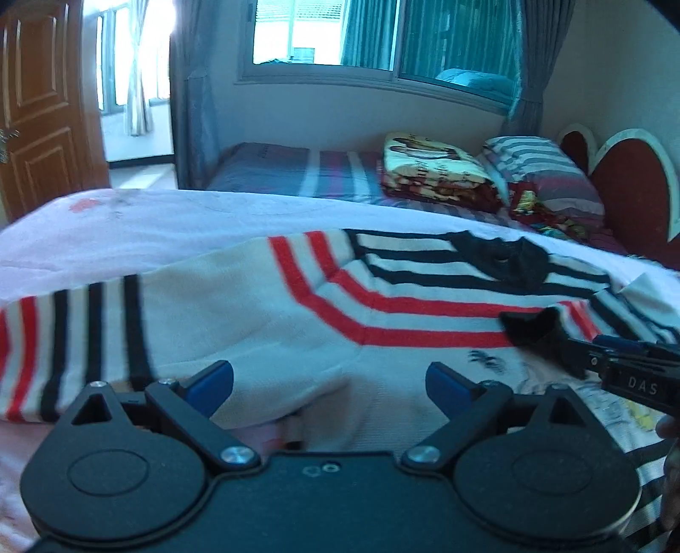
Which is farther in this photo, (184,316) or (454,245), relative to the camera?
(454,245)

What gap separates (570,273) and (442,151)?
3.789 ft

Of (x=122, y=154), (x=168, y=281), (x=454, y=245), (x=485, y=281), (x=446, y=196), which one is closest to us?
(x=168, y=281)

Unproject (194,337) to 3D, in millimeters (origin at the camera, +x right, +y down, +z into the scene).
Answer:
(-96, 33, 207)

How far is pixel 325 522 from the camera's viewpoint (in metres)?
0.04

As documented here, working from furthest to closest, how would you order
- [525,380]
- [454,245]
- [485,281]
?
1. [454,245]
2. [485,281]
3. [525,380]

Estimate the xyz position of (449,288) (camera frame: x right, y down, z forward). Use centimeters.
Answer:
(11.0, -0.1, 28.0)

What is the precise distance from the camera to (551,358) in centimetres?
21.8

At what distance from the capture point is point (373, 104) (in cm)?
145.5

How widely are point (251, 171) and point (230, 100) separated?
57.8cm

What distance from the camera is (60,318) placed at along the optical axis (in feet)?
0.61

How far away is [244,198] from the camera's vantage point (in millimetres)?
403

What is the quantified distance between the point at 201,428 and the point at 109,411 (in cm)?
2.8

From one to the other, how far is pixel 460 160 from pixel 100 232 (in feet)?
4.31

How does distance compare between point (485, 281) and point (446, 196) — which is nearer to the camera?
point (485, 281)

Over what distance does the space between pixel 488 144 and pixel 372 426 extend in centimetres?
175.1

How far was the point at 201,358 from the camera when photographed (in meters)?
0.19

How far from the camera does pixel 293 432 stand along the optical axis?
0.16 m

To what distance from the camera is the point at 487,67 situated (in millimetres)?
1782

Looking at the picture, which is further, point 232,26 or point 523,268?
point 232,26

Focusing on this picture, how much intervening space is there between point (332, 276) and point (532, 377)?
18.7 centimetres

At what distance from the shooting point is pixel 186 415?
0.247 feet

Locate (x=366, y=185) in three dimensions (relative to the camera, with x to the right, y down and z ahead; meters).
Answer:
(0.144, -0.413, 1.201)
